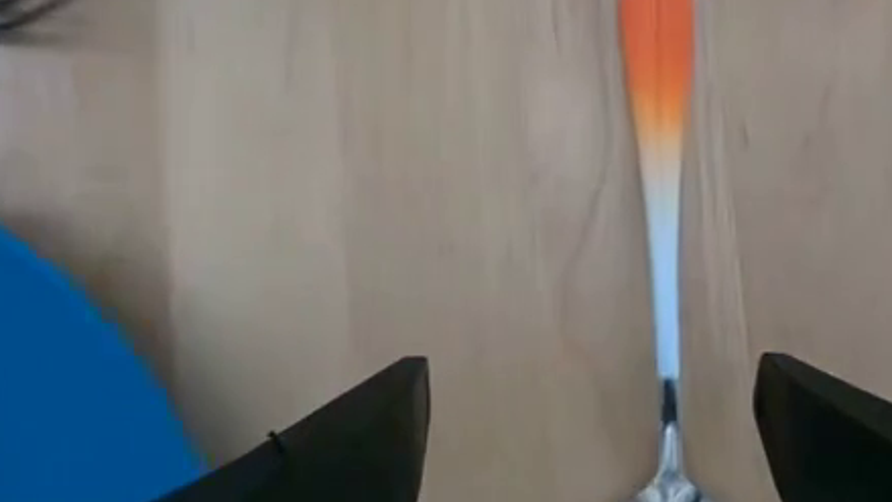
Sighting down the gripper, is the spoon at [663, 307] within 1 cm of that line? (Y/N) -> N.
